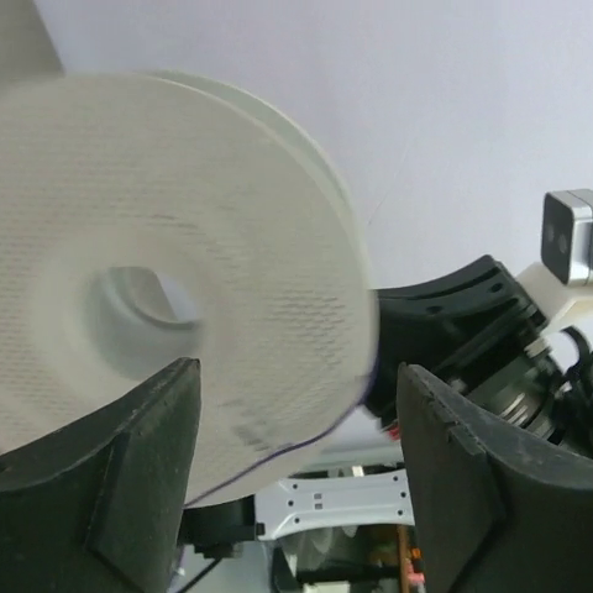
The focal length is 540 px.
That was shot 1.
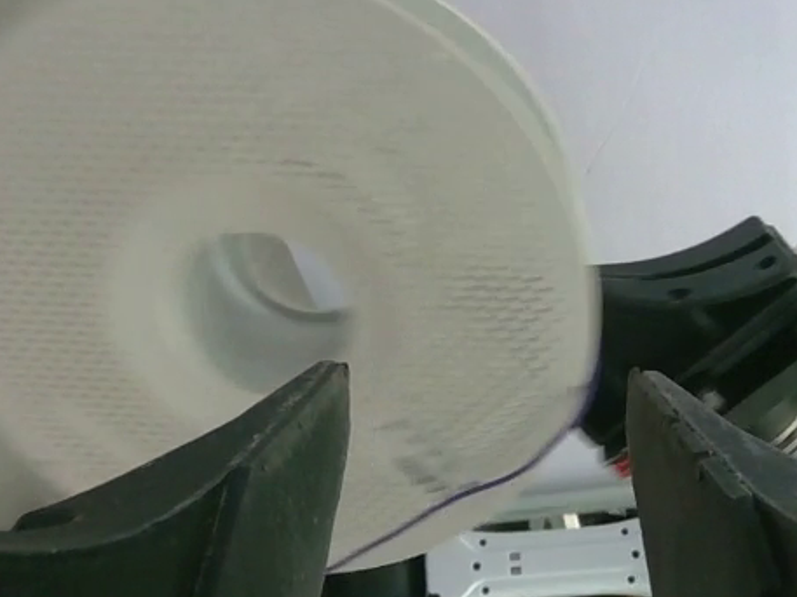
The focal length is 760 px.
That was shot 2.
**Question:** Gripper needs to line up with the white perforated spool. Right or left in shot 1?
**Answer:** Left.

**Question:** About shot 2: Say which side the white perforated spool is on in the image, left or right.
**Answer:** Left.

